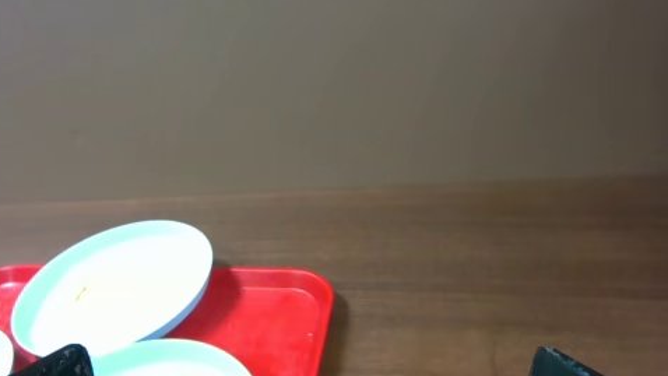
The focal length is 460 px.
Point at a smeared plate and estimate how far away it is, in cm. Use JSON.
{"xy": [116, 288], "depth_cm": 45.3}
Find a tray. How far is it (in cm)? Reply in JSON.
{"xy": [260, 316], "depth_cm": 39.9}
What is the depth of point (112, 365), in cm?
34.4
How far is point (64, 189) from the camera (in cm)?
69.7
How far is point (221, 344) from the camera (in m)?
0.374
